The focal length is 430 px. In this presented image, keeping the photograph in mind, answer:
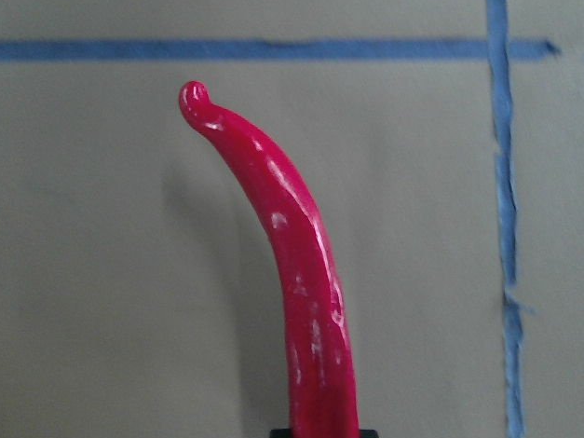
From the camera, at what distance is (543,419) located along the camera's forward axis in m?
0.196

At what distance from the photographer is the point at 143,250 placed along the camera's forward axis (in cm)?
20.3

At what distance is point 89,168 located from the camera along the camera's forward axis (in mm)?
206

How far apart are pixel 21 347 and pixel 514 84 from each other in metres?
0.263

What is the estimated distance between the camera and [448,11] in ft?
0.692

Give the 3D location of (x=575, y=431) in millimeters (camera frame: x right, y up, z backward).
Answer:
(130, -98, -195)

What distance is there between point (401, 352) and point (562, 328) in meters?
0.075

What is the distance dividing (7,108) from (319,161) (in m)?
0.152

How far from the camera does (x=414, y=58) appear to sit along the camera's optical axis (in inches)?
8.24

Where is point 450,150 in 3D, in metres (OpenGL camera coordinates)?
(0.075, 0.032, -0.205)

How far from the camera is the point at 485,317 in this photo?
19.9 cm

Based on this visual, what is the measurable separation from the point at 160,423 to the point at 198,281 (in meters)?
0.067

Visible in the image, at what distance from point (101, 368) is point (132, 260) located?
51mm

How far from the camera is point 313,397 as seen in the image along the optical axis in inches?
5.26

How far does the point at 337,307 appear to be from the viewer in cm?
14.3

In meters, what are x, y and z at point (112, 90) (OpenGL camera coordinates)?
(-0.086, 0.061, -0.209)

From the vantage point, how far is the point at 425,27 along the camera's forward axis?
0.690 feet

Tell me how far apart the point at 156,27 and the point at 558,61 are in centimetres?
19.5
